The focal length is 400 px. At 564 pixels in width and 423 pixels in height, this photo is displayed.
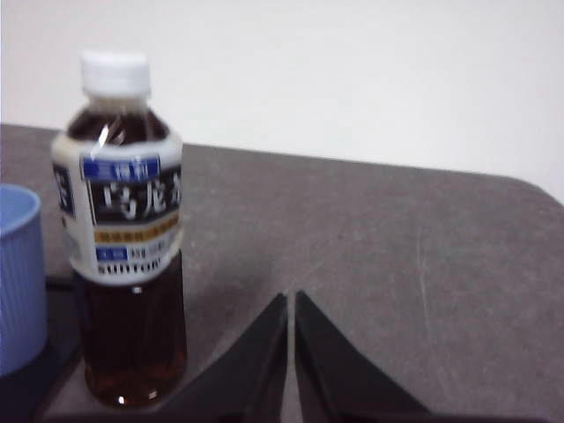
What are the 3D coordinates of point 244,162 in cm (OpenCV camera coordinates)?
(-7.4, -8.0, 66.2)

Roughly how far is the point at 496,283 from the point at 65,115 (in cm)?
69.8

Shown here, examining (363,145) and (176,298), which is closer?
(176,298)

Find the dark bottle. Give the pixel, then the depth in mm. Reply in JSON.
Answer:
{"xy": [128, 239], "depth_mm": 195}

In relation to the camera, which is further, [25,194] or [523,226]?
[523,226]

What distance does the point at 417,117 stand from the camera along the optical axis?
27.07 inches

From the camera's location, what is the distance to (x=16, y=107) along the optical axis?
679mm

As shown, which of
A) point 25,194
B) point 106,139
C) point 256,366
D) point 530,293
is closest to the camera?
point 256,366

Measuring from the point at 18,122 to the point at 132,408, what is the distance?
640 millimetres

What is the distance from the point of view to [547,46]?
633mm

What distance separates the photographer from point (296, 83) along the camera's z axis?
2.167 feet

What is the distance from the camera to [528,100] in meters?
0.671

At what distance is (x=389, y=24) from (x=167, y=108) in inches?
15.19

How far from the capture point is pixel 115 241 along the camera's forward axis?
0.635 feet

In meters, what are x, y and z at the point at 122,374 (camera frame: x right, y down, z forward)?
(-0.099, 0.098, 0.237)

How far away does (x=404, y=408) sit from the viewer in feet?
0.218

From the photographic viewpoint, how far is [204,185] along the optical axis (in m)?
0.563

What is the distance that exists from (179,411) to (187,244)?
37.0 centimetres
